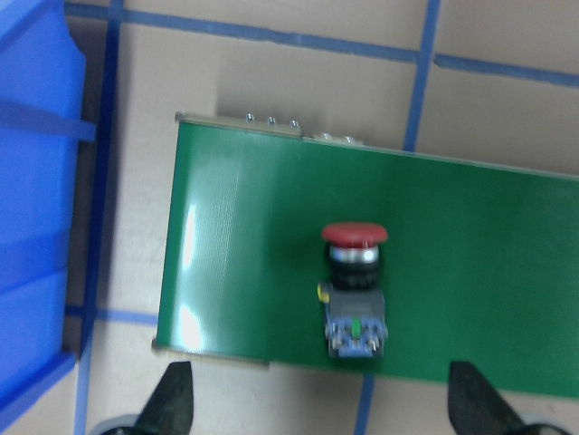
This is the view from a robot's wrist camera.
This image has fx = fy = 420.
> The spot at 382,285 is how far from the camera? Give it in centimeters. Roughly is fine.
28
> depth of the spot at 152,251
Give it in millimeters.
344
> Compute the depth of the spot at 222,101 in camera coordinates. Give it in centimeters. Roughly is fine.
33
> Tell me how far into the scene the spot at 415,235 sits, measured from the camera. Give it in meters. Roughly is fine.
0.28
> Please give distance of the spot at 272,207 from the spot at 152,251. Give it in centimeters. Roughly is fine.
13
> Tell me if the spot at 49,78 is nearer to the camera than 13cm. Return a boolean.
false
